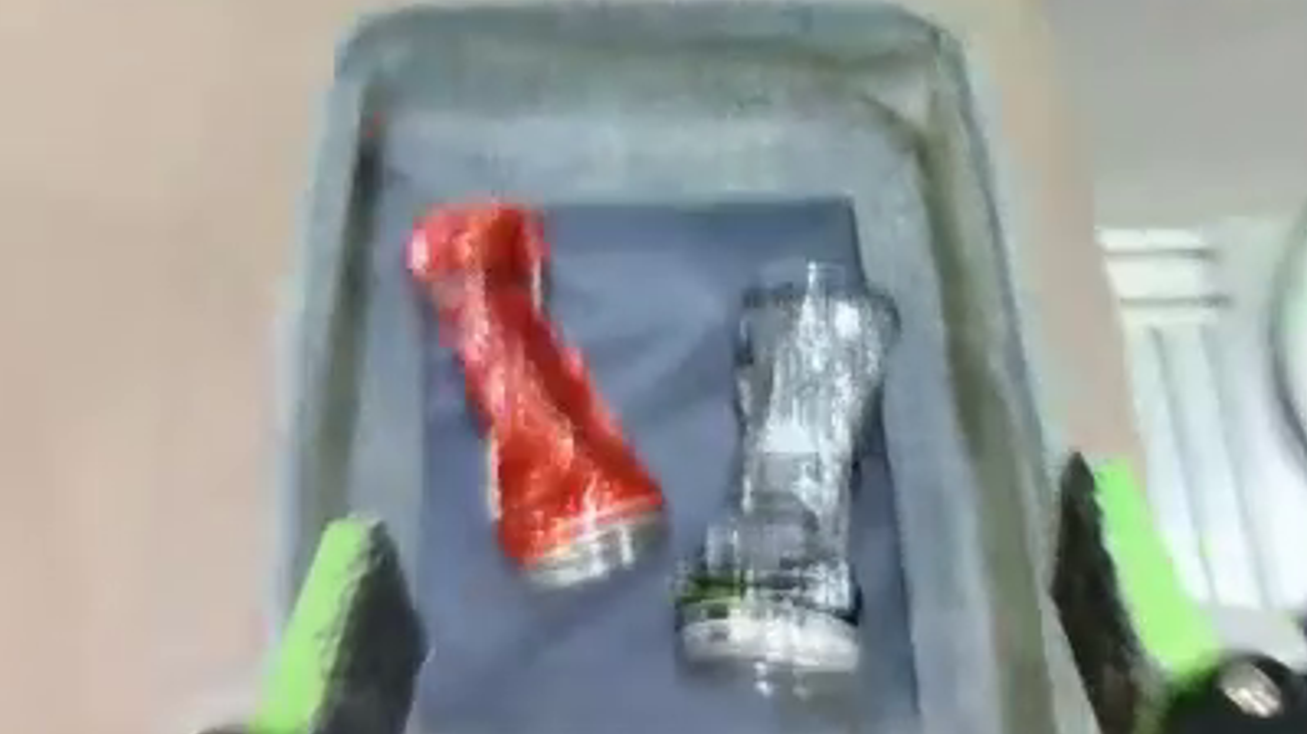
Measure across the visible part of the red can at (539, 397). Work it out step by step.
Real size ≈ 12.6 cm
Endpoints: (475, 204), (598, 574)
Size in the image = √((598 − 475)² + (574 − 204)²) = 390 px
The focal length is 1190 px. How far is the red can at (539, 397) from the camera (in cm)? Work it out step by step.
Depth = focal length × real size ÷ size in the image = 1190 × 12.6 ÷ 390 = 38.4 cm
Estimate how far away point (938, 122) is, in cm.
42.0
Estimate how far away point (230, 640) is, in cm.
35.9
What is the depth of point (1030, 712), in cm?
33.7
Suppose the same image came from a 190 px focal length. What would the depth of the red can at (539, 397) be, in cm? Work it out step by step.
Depth = focal length × real size ÷ size in the image = 190 × 12.6 ÷ 390 = 6.1 cm
